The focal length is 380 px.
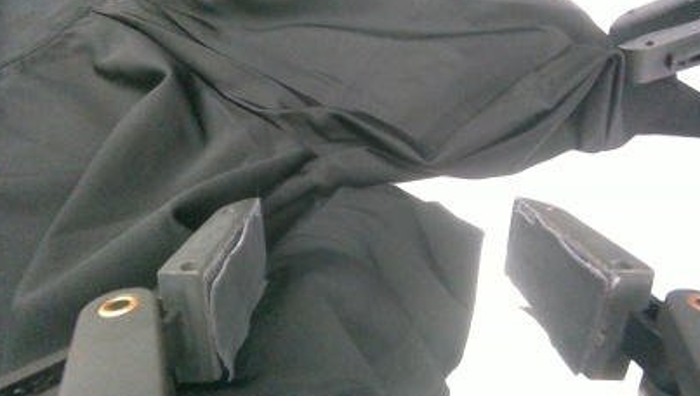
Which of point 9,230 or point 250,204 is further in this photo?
point 9,230

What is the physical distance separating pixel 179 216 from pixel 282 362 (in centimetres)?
6.6

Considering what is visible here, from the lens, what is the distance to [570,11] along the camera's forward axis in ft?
0.856

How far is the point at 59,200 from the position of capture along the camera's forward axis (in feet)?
0.512

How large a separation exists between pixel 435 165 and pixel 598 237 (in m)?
0.117

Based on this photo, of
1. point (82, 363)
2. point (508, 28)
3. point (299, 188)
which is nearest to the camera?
point (82, 363)

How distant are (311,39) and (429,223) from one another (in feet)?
0.460

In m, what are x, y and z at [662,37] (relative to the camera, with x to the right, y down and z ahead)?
(0.151, -0.077, 0.181)

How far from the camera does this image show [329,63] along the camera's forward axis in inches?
8.75

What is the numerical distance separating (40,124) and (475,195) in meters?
0.211

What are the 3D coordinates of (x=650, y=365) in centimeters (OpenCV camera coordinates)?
(5.0, 2.8, 6.2)

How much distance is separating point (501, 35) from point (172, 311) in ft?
0.860

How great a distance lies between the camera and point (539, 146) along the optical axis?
0.694 feet

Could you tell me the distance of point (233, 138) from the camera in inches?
6.98

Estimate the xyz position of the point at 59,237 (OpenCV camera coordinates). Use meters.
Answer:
(-0.103, 0.014, 0.132)

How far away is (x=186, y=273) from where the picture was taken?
0.065 metres

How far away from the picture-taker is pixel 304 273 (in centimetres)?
13.8

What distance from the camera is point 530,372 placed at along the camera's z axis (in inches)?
5.88

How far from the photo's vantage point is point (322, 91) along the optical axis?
20.7 cm

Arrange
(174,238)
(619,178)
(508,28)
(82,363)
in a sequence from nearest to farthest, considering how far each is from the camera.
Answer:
1. (82,363)
2. (174,238)
3. (619,178)
4. (508,28)

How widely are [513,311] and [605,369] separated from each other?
0.314ft

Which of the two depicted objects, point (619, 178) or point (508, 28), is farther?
point (508, 28)
